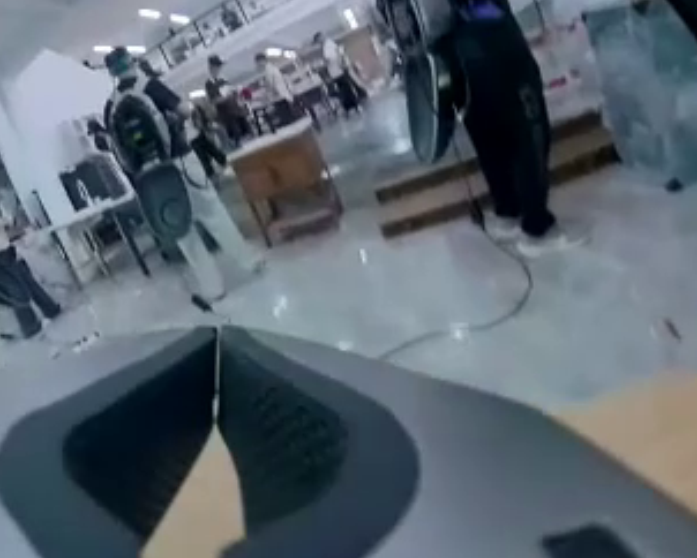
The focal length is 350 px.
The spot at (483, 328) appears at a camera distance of 1.40 m.
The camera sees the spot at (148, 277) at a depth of 2.77 m.
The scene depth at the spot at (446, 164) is 2.27 m.
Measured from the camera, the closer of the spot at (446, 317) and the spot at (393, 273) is the spot at (446, 317).
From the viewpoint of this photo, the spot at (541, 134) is 1.27 m away.
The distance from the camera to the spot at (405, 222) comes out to 2.12 m.
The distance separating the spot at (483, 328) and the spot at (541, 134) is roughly 0.73 m.
